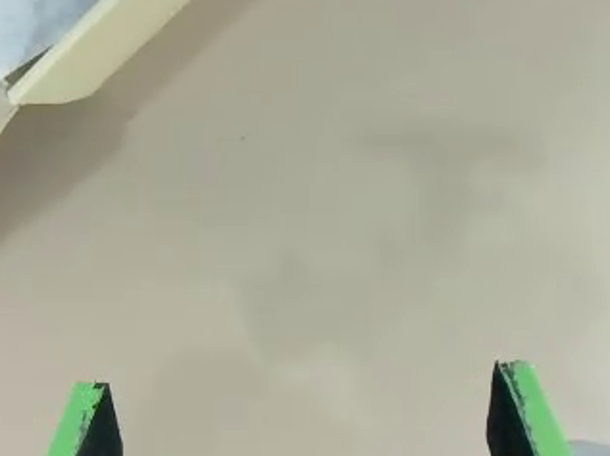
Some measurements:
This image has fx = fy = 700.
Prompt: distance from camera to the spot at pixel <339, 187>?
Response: 0.368 m.

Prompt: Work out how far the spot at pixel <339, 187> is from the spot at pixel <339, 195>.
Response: 0.004 m.

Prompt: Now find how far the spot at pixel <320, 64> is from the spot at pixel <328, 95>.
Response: 0.017 m.

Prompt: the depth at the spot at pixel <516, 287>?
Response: 0.385 m.

